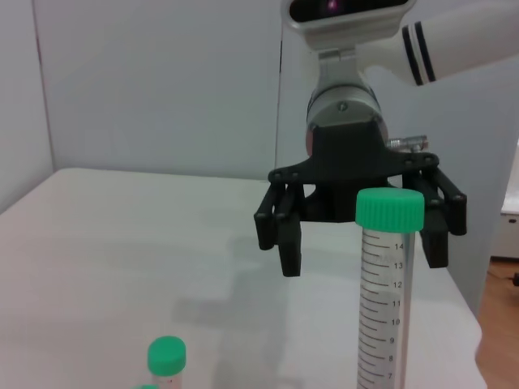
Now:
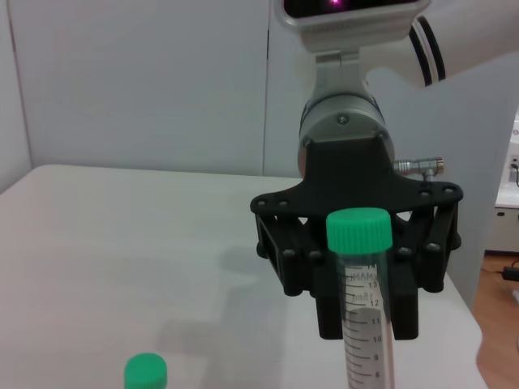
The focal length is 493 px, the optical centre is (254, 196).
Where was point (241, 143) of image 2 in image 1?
[253, 147]
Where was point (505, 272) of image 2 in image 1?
[515, 278]
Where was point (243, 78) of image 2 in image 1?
[256, 85]
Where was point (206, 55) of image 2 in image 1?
[220, 63]
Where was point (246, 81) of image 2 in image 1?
[259, 88]
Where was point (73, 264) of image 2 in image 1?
[95, 259]
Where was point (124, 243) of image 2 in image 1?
[142, 240]
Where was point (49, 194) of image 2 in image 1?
[71, 195]
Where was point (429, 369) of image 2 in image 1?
[431, 357]
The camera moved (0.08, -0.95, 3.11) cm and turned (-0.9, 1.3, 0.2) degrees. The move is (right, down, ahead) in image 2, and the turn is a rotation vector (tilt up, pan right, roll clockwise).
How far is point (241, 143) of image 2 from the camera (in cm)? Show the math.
In image 1: (253, 147)
Lens distortion: small
With the camera's turn undone = (253, 147) rotated by (0.9, -1.3, -0.2) degrees = (242, 139)
Parallax in y = 139 - 143 = -4 px, too small to triangulate
Depth ~ 82.2 cm
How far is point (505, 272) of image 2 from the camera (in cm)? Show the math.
In image 1: (515, 278)
Lens distortion: small
With the camera's turn undone = (515, 278) rotated by (0.9, -1.3, -0.2) degrees = (500, 268)
Parallax in x = 500 - 505 = -5 px, too small to triangulate
Depth ~ 196.0 cm
